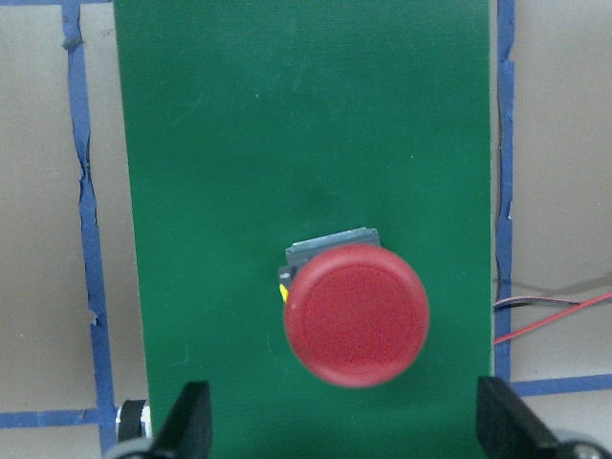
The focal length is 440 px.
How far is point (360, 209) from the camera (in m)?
0.186
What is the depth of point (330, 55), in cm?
17.9
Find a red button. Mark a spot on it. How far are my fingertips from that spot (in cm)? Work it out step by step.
Where the fingertips would meet: at (340, 389), depth: about 16.0 cm
Red button: at (356, 308), depth: about 14.1 cm
Forward = object depth - fingertip depth = 14.1 - 16.0 = -1.9 cm
Right of the fingertips: about 0.4 cm
Down from the fingertips: about -3.3 cm
Straight-line distance = sqrt(forward^2 + right^2 + down^2) = sqrt((-1.9)^2 + 0.4^2 + (-3.3)^2) = 3.8 cm
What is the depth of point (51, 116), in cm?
24.5
